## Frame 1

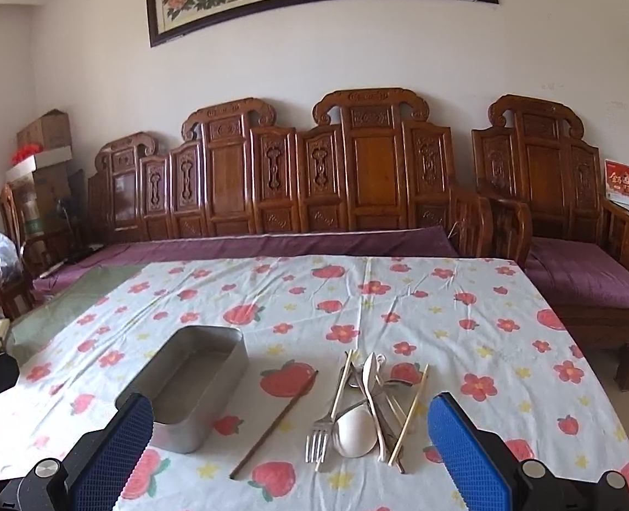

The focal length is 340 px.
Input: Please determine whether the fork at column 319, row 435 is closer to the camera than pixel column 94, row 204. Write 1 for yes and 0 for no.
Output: 1
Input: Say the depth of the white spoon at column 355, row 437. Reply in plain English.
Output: I'd say 0.33 metres.
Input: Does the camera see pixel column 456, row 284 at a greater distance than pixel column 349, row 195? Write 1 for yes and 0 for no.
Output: 0
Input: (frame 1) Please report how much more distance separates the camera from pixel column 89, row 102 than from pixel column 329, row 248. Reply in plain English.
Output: By about 0.41 metres.
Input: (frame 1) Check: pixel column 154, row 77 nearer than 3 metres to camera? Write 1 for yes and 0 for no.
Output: 1
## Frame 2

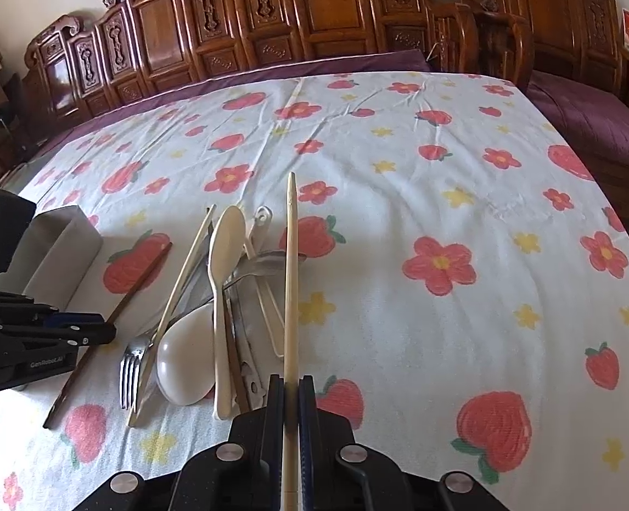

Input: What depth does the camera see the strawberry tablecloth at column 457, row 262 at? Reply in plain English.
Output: Estimated at 0.24 metres.
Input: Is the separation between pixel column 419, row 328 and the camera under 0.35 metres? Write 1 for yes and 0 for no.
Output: 1
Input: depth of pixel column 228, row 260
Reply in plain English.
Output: It's about 0.24 metres away.
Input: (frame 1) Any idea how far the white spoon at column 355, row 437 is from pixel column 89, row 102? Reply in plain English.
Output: Around 2.38 metres.
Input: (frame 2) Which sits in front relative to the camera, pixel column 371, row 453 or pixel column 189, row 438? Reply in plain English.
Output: Pixel column 371, row 453 is closest.
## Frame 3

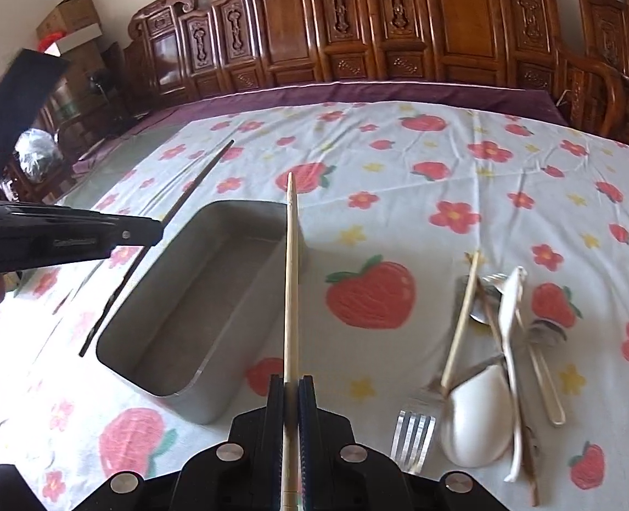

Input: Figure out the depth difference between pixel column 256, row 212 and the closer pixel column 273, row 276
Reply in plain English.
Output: by 0.07 metres
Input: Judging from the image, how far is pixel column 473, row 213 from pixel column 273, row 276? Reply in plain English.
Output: About 0.23 metres apart.
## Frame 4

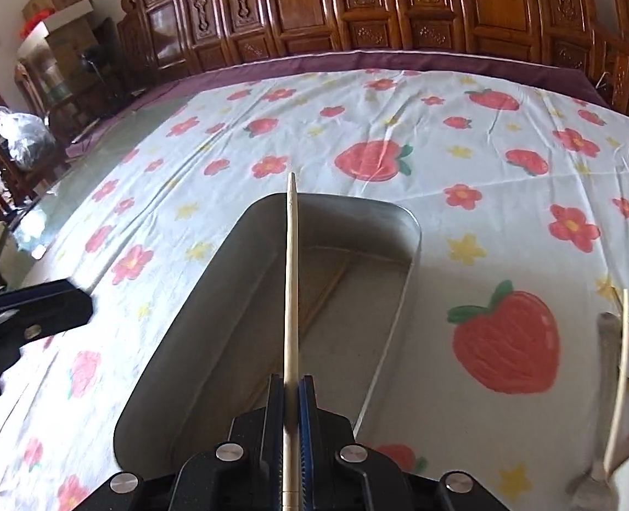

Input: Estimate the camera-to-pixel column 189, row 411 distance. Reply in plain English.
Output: Depth: 0.19 metres.
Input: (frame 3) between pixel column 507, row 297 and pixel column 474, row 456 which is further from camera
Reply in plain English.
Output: Probably pixel column 507, row 297.
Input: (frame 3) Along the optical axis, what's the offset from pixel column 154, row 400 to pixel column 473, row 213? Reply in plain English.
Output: Roughly 0.15 metres farther from the camera.
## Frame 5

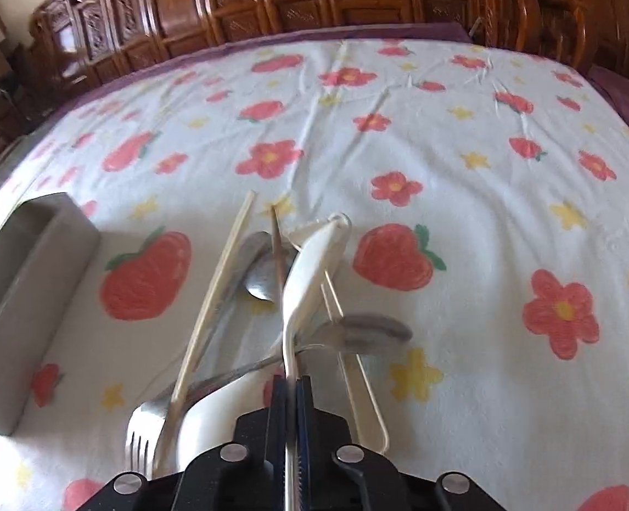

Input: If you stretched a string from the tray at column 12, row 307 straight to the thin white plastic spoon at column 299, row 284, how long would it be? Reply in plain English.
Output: roughly 0.20 metres
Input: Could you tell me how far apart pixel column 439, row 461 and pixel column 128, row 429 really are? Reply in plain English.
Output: Somewhere around 0.16 metres.
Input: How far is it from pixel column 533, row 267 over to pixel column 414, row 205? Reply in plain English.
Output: Roughly 0.09 metres.
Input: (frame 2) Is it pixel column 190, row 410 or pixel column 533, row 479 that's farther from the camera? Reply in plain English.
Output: Farther: pixel column 190, row 410
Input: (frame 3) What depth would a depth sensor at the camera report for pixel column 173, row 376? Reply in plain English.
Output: It's 0.26 metres away.
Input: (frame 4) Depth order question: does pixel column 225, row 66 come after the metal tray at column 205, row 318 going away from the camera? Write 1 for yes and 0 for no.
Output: 1
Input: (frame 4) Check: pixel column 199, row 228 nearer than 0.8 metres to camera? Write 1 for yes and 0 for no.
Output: 1
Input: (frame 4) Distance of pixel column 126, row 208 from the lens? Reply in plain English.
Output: It's 0.40 metres away.
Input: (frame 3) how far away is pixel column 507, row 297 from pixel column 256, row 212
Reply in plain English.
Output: That's roughly 0.25 metres.
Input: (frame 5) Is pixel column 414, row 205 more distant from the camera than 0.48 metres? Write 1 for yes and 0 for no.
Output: 0
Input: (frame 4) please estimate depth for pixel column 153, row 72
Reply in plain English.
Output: Approximately 1.43 metres.
